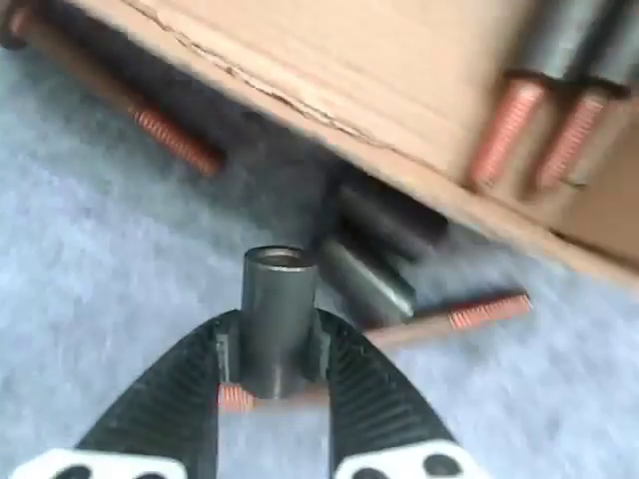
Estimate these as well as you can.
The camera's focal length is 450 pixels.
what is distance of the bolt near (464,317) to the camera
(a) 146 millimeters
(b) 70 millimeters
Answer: (a)
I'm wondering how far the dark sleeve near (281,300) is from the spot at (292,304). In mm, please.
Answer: 3 millimeters.
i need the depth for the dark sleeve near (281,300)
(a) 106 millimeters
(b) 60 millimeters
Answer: (a)
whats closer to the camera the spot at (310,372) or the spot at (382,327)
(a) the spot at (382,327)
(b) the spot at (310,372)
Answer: (b)
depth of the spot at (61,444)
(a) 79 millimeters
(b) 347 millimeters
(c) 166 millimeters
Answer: (c)
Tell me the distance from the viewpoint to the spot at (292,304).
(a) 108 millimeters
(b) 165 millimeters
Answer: (a)
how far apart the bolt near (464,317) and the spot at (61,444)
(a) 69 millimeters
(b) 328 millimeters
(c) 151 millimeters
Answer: (c)
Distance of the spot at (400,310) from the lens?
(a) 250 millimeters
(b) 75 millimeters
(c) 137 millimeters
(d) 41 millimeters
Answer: (c)
